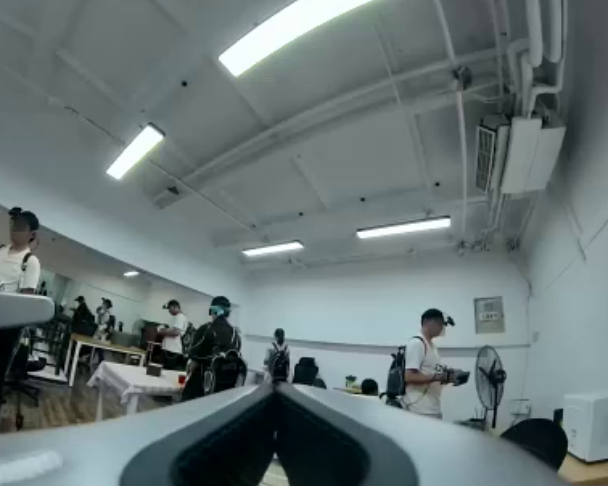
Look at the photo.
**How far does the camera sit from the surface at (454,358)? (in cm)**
About 347.1 cm.

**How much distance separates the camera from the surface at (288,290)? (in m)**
About 5.459 m.

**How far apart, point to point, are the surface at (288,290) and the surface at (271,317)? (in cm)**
About 77.5 cm.

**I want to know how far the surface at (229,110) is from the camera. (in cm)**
About 254.7 cm.

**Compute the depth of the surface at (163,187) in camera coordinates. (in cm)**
About 379.0 cm.

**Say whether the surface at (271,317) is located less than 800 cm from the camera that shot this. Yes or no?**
Yes.

